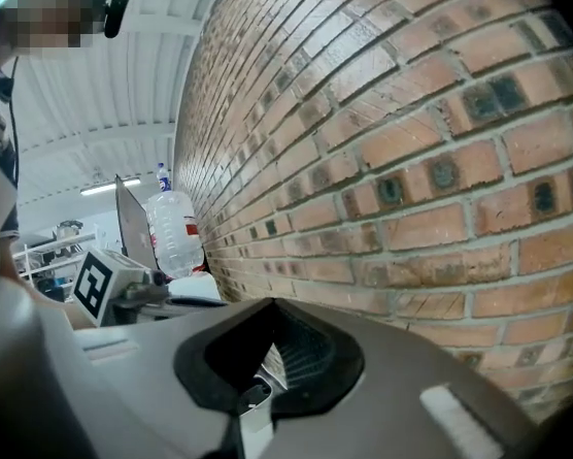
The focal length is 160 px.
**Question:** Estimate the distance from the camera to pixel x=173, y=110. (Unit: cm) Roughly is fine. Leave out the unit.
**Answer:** 150

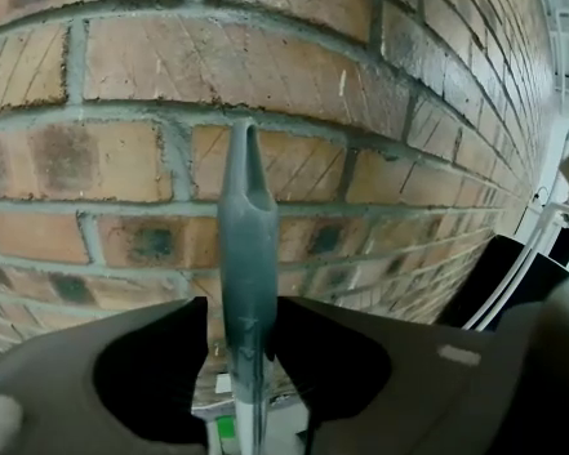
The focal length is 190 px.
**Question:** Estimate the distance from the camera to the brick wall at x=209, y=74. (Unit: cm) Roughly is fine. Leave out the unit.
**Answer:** 8

